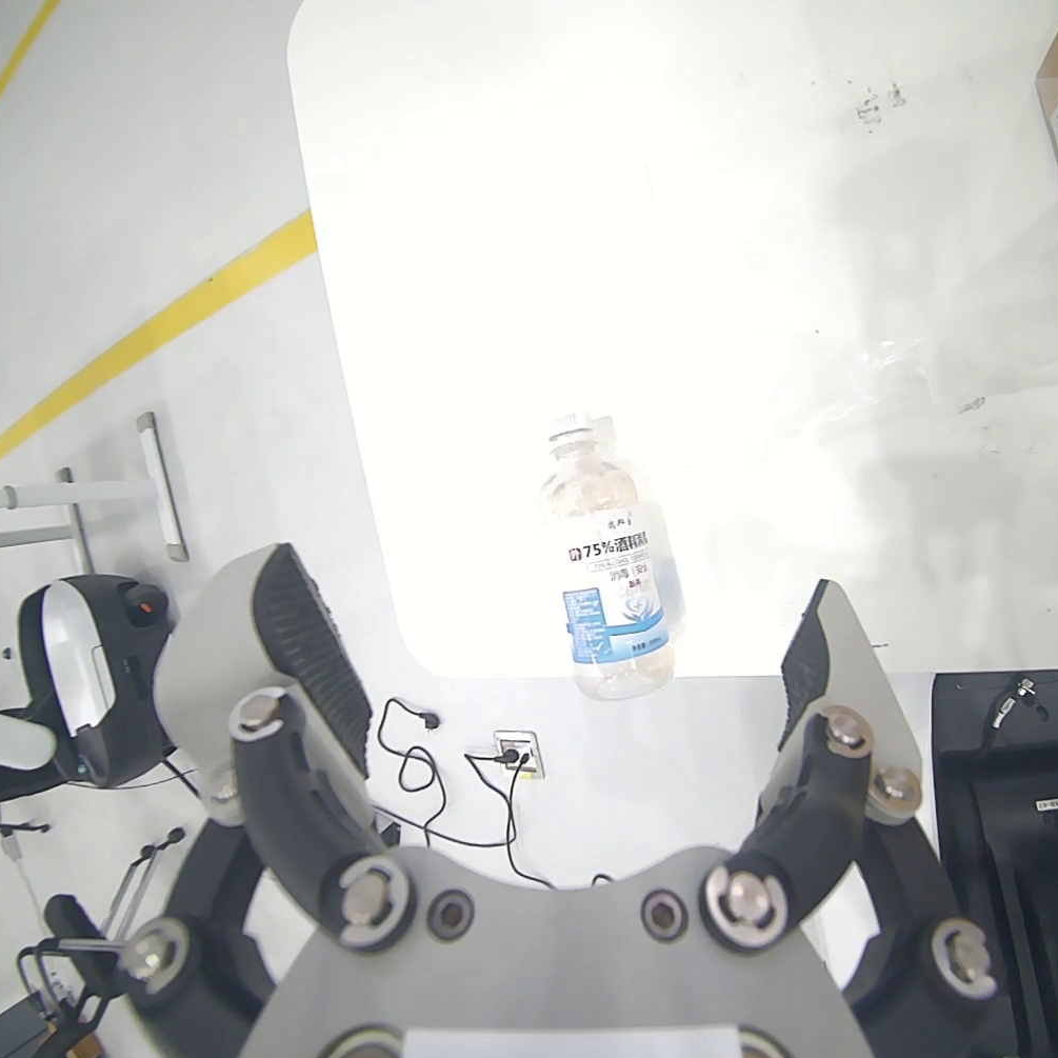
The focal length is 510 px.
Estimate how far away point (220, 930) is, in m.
0.070
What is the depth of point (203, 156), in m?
1.296
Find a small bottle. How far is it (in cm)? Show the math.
Position in the image: (613, 607)
Endpoints: (581, 413), (630, 697)
Size in pixels = sqrt((630 - 581)**2 + (697 - 413)**2) = 288 px
Actual size ~ 17.8 cm
Distance = focal length * actual size / size in pixels = 510 * 17.8 / 288 = 31.5 cm
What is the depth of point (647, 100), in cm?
29.3
